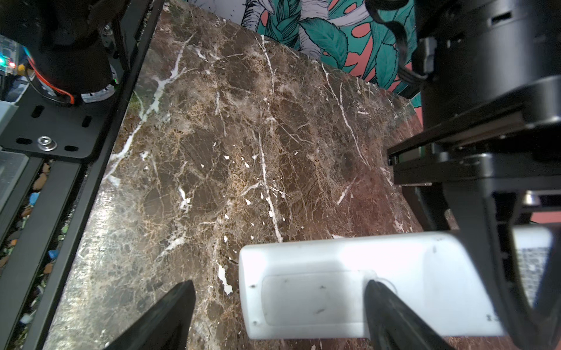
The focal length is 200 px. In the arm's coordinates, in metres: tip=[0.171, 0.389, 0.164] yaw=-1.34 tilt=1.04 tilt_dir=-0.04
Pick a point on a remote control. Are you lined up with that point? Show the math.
Remote control: at (333, 260)
Going straight down, the gripper lands at: (265, 294)
Gap right in the image ≈ 0.030 m
Gap up in the image ≈ 0.014 m
Image right, in the arm's axes = (cos(yaw), sin(yaw)) = (cos(-1.34), sin(-1.34)) = (0.229, -0.973)
Image up, in the arm's axes = (-sin(yaw), cos(yaw)) = (0.973, 0.229)
Move = gap right × image right + gap up × image up = 0.030 × (0.229, -0.973) + 0.014 × (0.973, 0.229) = (0.020, -0.026) m
Goal = tip + move = (0.171, 0.389) + (0.020, -0.026) = (0.191, 0.363) m
Length of the move = √(0.020² + (-0.026)²) = 0.033 m
Lined up (within 0.02 m)? 0.033 ≥ 0.02, so no
